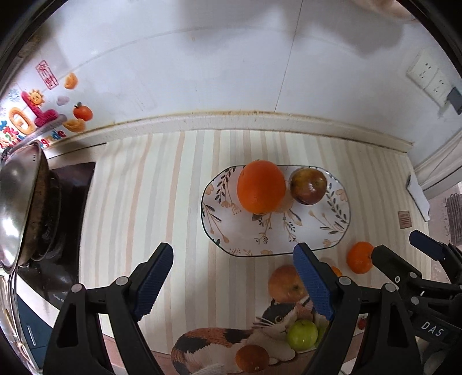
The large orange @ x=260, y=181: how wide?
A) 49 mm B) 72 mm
B
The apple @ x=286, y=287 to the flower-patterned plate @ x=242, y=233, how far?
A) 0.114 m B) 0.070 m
A
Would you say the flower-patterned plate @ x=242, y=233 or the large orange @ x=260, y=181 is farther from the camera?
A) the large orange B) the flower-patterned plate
B
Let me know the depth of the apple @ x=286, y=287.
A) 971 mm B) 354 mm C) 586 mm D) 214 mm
D
